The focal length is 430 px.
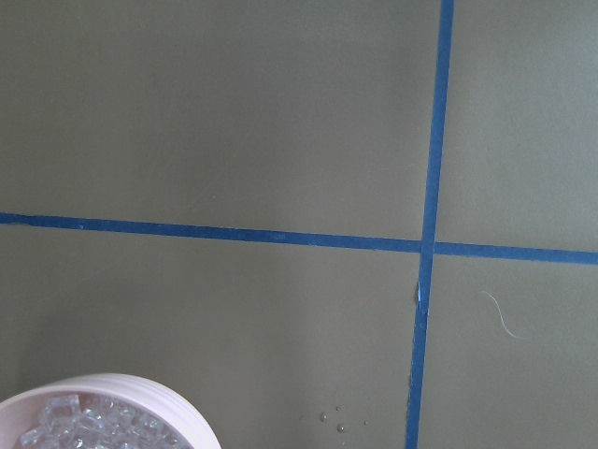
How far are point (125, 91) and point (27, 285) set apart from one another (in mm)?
186

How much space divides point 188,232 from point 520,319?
0.922ft

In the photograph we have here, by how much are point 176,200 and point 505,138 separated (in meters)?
0.271

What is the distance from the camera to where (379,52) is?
345 mm

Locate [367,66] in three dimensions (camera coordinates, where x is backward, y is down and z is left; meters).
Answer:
(-0.346, -0.125, -0.054)

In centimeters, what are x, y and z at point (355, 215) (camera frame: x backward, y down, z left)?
(-35.2, -0.6, -4.5)

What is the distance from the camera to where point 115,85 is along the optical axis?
35.7 centimetres

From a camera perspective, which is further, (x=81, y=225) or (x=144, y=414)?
(x=81, y=225)

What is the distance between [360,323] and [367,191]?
0.109 m

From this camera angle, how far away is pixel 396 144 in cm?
34.8

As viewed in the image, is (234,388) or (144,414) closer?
(144,414)

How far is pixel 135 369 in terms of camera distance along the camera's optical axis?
0.368 meters

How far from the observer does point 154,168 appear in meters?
0.359

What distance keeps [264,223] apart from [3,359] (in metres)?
0.258

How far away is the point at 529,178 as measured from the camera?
34.4cm

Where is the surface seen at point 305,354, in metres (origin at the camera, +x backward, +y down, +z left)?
(-0.360, 0.109, -0.004)

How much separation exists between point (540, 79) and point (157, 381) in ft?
1.306

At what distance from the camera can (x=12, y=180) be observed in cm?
36.5

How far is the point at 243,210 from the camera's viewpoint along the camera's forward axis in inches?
14.05

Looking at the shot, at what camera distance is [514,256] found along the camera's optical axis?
1.139ft
